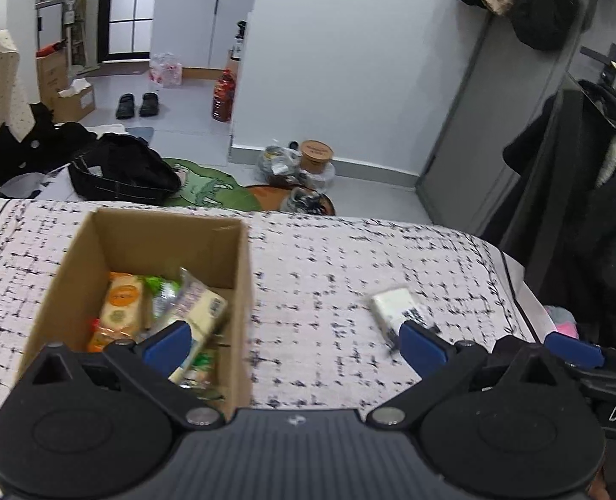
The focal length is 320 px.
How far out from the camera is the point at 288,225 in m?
0.422

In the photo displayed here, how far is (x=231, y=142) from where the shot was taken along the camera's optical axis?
1.335m

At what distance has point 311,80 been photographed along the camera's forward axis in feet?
3.721

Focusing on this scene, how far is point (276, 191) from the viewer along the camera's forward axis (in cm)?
123.0

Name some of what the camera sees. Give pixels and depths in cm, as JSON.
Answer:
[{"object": "brown cardboard box", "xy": [238, 304], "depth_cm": 21.5}, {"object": "bed", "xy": [341, 261], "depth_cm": 39.5}, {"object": "orange packet", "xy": [121, 304], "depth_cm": 25.2}, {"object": "pale yellow packet", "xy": [201, 308], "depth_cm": 25.6}]

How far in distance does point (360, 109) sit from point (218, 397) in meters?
1.263

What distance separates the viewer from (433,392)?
6.9 centimetres

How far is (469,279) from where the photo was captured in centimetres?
40.8

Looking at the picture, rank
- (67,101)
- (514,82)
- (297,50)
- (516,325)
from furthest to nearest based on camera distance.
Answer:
(67,101), (297,50), (514,82), (516,325)

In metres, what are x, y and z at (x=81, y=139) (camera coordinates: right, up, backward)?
(-0.979, 0.480, -1.061)

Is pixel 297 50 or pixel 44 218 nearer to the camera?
pixel 44 218

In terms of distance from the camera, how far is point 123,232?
0.266m

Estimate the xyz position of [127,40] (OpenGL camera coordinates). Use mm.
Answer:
(-1598, 1884, -2041)

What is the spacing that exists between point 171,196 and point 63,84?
3.899ft

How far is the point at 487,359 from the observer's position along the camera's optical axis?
83 mm

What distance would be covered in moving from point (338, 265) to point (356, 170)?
1.124m

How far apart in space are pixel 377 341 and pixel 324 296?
7.7cm

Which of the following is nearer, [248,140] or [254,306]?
[254,306]
